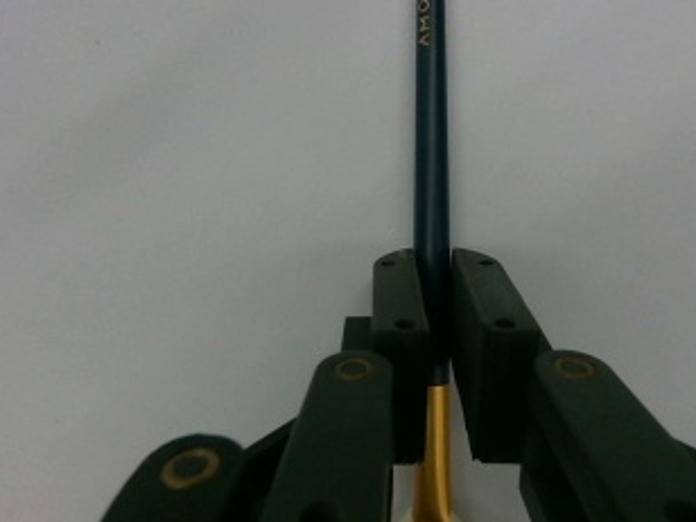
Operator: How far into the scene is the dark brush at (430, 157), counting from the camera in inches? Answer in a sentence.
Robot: The camera is 4.3 inches from the dark brush at (430, 157).
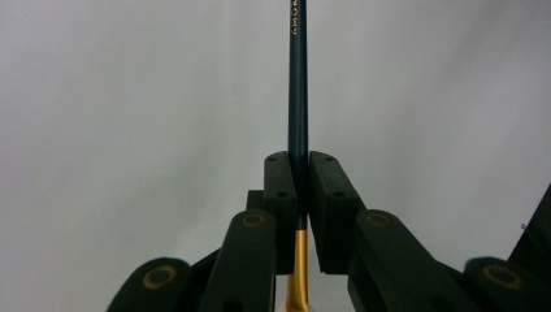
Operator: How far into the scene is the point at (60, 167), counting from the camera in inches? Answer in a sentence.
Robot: The camera is 6.0 inches from the point at (60, 167).
